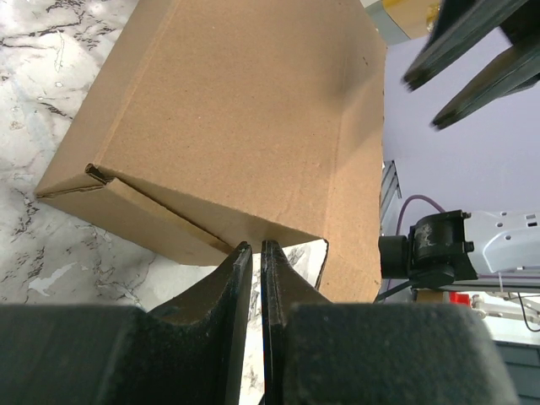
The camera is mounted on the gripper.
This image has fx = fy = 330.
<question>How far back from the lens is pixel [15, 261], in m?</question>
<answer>0.133 m or so.</answer>
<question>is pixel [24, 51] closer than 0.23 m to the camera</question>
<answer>yes</answer>
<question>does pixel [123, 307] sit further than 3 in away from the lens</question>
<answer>no</answer>
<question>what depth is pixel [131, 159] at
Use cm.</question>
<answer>It's 11.1 cm away.</answer>
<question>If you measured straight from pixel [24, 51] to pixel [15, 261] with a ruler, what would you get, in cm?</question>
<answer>My estimate is 9.0 cm.</answer>
